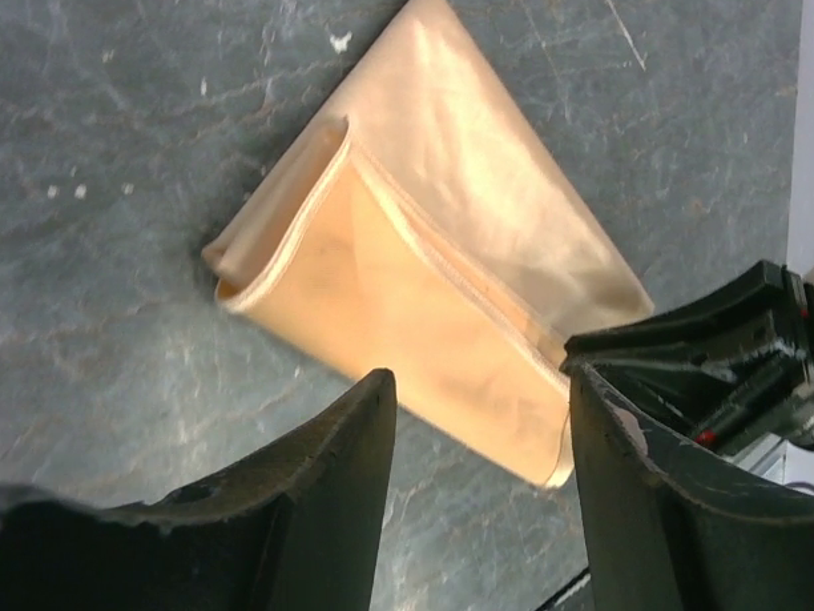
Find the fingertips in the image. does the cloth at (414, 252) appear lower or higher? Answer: Higher.
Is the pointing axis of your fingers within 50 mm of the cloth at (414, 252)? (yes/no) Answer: No.
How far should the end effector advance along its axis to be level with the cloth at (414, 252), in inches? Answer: Approximately 4.4 in.
